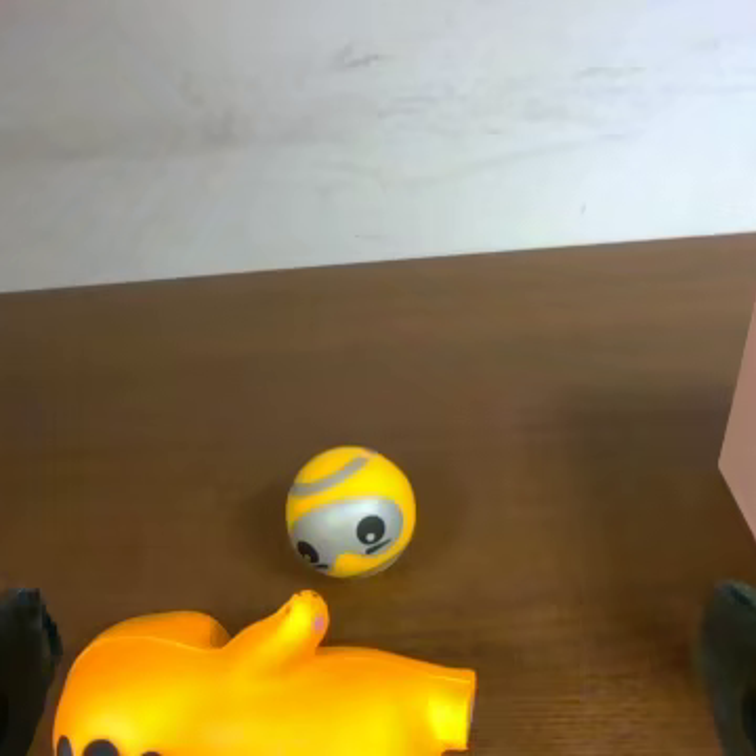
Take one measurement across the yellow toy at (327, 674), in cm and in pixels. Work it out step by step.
True size ≈ 13.2 cm
Edges: (70, 674), (473, 674)
Apparent size = 473 − 70 = 403 px
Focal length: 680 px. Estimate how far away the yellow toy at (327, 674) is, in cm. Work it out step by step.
Depth = focal length × true size ÷ apparent size = 680 × 13.2 ÷ 403 = 22.3 cm
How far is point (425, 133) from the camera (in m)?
0.564
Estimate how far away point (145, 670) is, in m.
0.216
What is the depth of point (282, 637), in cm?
22.7
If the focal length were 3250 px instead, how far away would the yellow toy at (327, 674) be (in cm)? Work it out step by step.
Depth = focal length × true size ÷ apparent size = 3250 × 13.2 ÷ 403 = 106.5 cm
